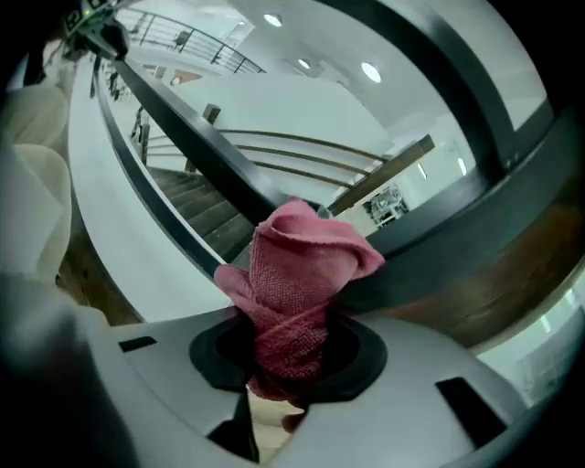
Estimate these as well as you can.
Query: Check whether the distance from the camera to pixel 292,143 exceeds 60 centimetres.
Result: yep
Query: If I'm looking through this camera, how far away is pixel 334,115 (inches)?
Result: 47.3 inches
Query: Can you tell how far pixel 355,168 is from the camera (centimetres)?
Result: 135.5 centimetres
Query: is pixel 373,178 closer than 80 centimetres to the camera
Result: nope
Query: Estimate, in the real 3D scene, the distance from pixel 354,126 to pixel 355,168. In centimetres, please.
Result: 46.1 centimetres
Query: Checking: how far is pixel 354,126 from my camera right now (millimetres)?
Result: 1196 millimetres
